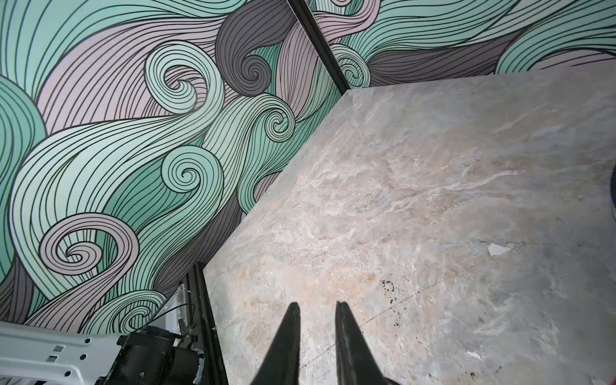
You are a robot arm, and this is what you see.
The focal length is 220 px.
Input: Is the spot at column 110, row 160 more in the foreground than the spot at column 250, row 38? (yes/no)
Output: yes
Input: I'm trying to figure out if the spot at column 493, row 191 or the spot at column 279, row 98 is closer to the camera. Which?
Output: the spot at column 493, row 191
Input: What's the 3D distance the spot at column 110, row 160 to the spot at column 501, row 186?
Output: about 77.2 cm
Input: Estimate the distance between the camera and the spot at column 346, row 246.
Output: about 38.8 cm
